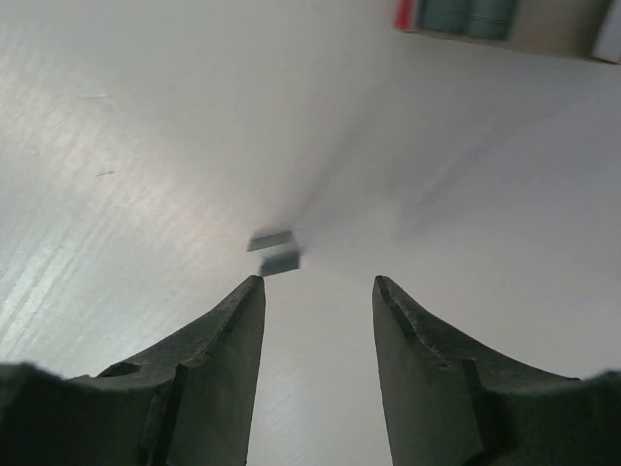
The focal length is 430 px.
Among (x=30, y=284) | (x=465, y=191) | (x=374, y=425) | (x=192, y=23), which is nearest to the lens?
(x=192, y=23)

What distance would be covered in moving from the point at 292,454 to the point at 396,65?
0.205 metres

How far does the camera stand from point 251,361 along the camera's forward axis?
0.117 meters

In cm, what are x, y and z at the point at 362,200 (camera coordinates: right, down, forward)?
(1.9, -1.2, 15.5)

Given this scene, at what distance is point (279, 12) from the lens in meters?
0.123

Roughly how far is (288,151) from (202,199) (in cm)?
3.6

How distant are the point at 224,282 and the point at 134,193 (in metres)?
0.048

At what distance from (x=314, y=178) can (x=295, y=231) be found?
0.074 feet

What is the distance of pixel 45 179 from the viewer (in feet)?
0.492

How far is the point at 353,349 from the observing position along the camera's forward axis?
193mm

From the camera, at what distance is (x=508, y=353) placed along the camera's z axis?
0.196 metres

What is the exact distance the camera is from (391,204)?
0.510 feet

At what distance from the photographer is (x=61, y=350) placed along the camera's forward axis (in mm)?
192

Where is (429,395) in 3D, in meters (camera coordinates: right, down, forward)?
(0.020, 0.028, 0.072)

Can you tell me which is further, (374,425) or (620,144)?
(374,425)

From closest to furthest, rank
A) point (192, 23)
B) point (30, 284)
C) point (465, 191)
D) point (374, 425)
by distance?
point (192, 23) → point (465, 191) → point (30, 284) → point (374, 425)

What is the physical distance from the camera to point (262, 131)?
5.57 inches

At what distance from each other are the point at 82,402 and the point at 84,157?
125mm

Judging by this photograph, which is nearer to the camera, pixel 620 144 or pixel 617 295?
pixel 620 144

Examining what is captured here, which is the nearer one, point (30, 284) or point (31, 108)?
point (31, 108)

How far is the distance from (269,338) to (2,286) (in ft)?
0.358

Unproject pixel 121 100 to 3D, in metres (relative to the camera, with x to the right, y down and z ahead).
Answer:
(-0.059, -0.042, 0.136)

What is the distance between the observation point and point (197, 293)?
0.176 m
